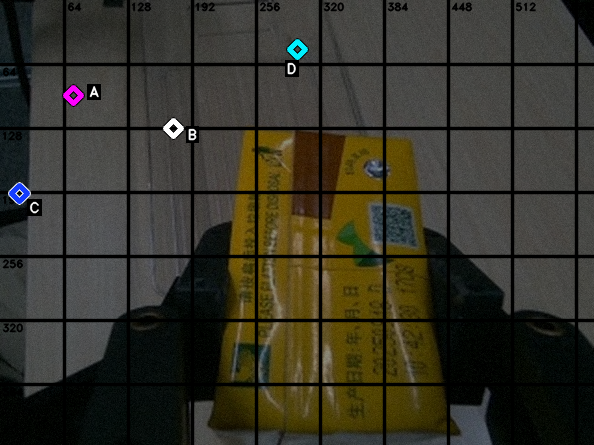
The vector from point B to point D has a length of 0.159 m.
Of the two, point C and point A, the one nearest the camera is point A.
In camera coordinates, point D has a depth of 0.424 m.
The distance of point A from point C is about 0.800 m.
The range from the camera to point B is 0.371 m.
